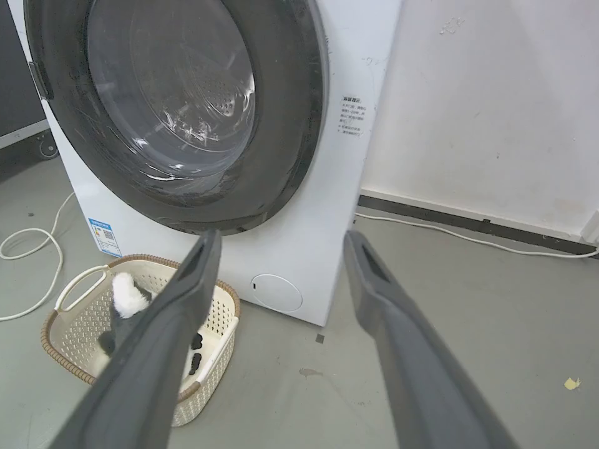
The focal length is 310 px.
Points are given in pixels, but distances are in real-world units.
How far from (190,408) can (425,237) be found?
2.640 feet

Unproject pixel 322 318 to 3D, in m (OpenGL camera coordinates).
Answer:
(0.050, -0.198, -0.647)

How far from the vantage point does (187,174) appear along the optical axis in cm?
54.7

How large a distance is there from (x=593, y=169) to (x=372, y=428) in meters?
0.858

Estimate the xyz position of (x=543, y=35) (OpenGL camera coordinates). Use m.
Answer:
(0.538, 0.418, -0.719)

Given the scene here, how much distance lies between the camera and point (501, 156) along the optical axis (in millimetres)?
874

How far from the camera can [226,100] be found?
487mm

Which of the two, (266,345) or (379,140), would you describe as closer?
(266,345)

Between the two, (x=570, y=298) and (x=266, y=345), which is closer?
(x=266, y=345)

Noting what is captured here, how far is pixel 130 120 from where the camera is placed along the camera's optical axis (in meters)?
0.549

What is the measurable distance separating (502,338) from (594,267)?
476 mm

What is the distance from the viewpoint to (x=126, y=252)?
0.725 m

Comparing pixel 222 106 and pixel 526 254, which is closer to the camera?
pixel 222 106

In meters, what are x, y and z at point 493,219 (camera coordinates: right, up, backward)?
(0.585, 0.016, -0.968)

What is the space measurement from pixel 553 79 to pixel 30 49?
106.1 centimetres

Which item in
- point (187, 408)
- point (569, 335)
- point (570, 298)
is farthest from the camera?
point (570, 298)

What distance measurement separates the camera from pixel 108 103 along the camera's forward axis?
0.529 metres

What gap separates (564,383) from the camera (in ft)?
2.076

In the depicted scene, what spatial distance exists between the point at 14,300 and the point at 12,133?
28.17 inches

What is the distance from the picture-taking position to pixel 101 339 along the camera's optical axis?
57.4 cm

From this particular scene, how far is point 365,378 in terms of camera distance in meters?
0.610

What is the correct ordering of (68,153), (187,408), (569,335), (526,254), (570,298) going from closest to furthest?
(187,408), (68,153), (569,335), (570,298), (526,254)

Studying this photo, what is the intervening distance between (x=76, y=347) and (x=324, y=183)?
1.749 feet
